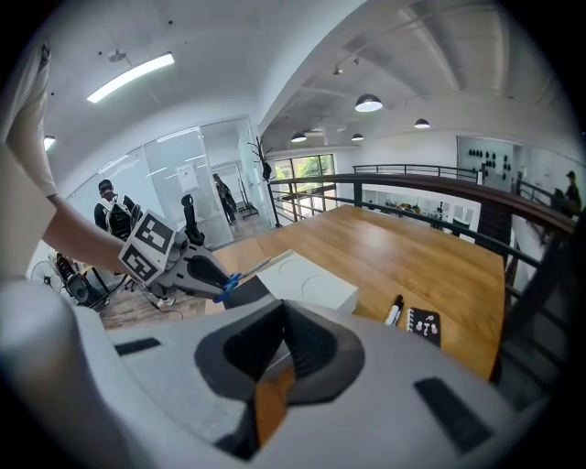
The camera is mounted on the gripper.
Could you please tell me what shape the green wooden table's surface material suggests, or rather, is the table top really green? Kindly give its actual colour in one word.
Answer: Brown
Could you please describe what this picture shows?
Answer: A gripper's jaws are in the foreground by a wooden table holding a white box, a marker and a small black notebook, while a person's arm reaches in with another gripping device in a bright room with railings and glass walls.
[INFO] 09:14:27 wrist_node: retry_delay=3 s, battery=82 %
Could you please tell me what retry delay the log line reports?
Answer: 3 s
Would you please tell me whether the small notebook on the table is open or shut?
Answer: It is shut.
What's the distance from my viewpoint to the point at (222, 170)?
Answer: 392.4 centimeters
